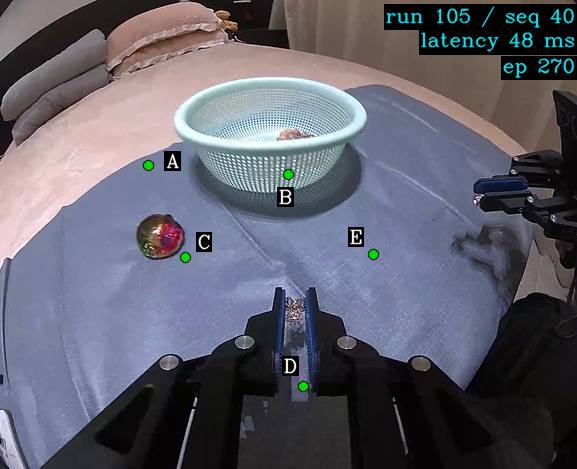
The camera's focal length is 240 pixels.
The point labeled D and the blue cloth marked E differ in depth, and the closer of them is the point labeled D.
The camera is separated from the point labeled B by 8.4 inches.
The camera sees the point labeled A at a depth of 11.7 inches.
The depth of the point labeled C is 8.5 inches.
